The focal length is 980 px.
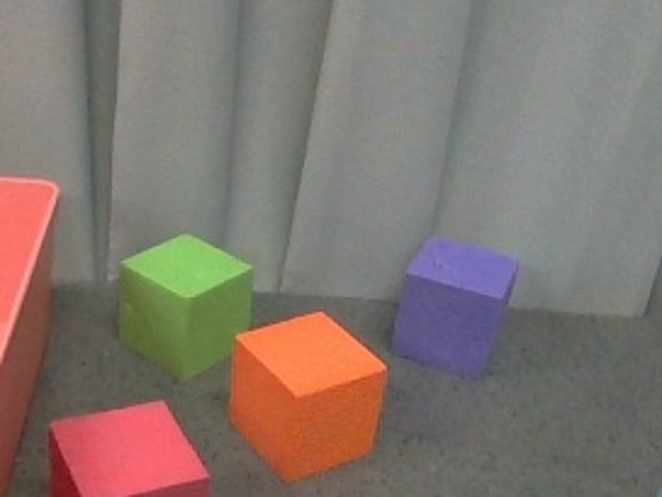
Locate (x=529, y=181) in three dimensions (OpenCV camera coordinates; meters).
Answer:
(0.132, -0.043, 0.693)

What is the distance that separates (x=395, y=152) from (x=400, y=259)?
3.21 inches

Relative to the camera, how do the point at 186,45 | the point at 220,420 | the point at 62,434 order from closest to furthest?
the point at 62,434, the point at 220,420, the point at 186,45

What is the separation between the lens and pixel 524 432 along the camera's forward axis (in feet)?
1.969

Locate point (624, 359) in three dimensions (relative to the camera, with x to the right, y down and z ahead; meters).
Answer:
(0.199, 0.078, 0.694)

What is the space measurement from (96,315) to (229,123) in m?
0.158

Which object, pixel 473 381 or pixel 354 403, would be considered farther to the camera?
pixel 473 381

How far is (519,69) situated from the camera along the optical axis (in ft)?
2.173

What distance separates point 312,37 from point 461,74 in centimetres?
9.9

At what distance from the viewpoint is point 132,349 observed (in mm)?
622

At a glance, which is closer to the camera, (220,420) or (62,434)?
(62,434)

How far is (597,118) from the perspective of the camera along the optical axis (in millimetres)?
667

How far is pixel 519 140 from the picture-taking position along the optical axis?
0.682m

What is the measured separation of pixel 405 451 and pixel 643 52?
289 millimetres

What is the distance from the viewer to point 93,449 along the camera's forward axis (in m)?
0.435

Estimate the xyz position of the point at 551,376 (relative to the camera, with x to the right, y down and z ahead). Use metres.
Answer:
(0.144, 0.086, 0.661)

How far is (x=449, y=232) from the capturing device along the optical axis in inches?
28.22

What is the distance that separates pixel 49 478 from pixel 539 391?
328mm

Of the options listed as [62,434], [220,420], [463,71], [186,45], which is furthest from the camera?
[463,71]

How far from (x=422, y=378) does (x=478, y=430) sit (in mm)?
57

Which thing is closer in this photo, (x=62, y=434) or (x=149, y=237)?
(x=62, y=434)

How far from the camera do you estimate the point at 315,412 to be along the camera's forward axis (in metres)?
0.510

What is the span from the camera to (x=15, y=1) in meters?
0.601
